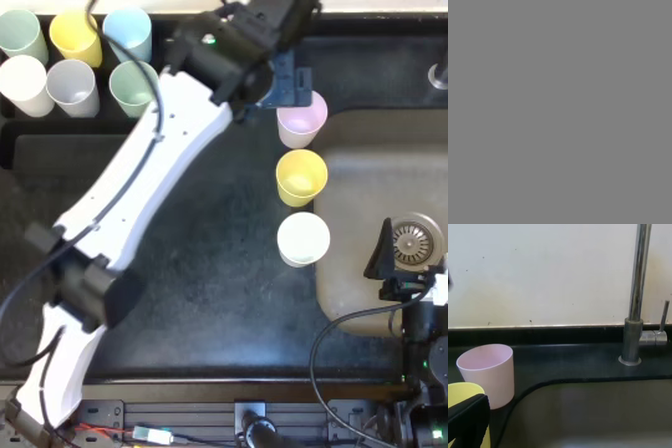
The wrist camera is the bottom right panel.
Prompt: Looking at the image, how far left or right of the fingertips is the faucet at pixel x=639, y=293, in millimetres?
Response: Should be 91 mm right.

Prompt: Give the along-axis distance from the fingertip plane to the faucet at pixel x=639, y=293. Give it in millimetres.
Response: Approximately 315 mm.

